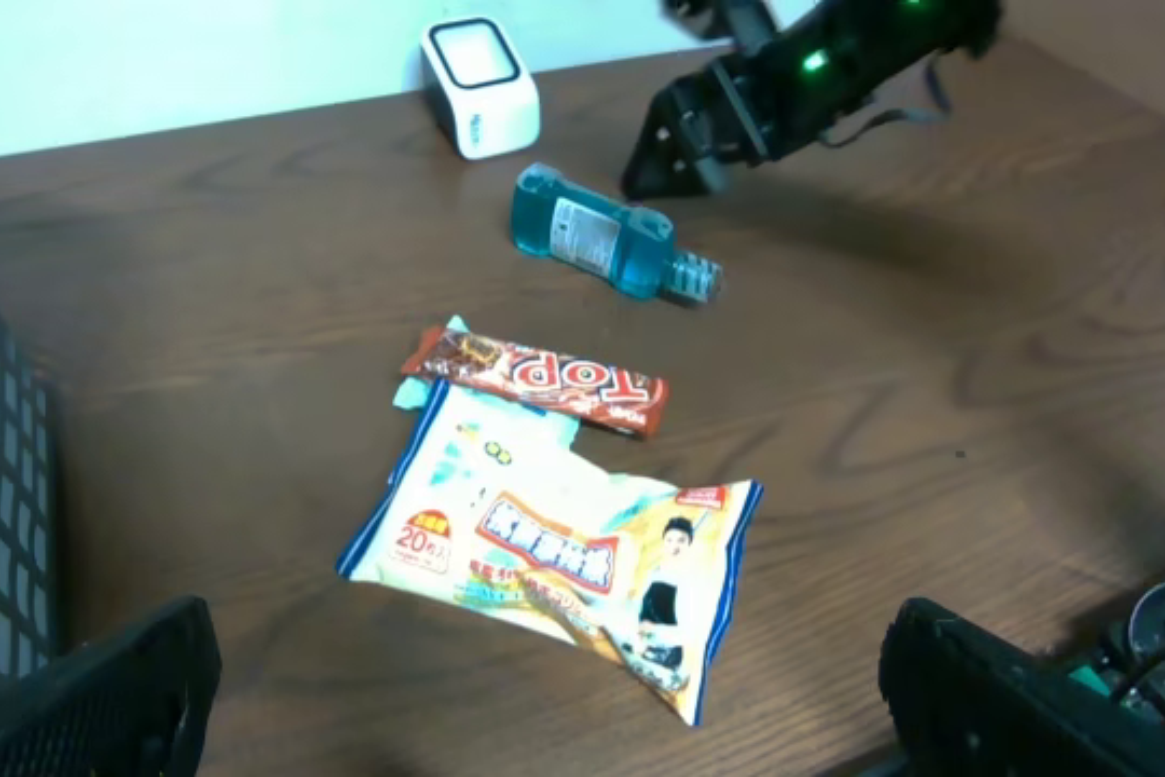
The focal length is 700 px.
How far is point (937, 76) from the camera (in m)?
0.865
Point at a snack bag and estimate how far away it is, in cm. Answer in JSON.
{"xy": [590, 553], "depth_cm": 39.9}
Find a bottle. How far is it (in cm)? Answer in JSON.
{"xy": [605, 236], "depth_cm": 55.5}
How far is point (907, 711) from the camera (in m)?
0.089
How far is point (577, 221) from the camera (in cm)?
56.0
